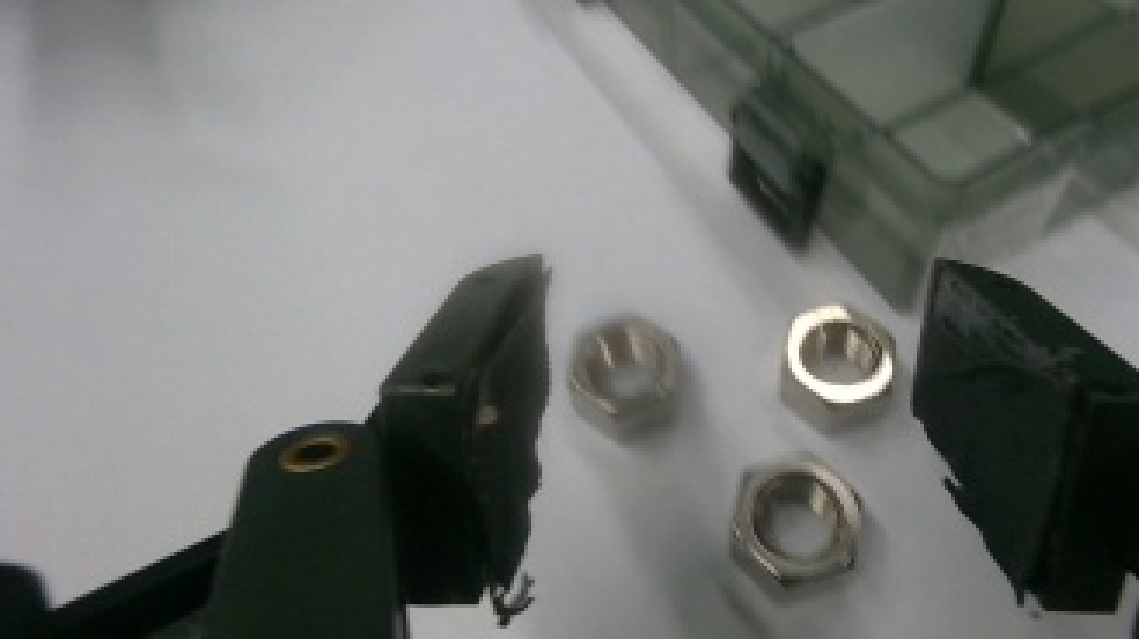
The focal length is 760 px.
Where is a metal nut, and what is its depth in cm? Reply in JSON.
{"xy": [626, 355], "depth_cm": 15.2}
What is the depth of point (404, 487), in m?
0.070
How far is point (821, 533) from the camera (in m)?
0.135
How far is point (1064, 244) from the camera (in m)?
0.169
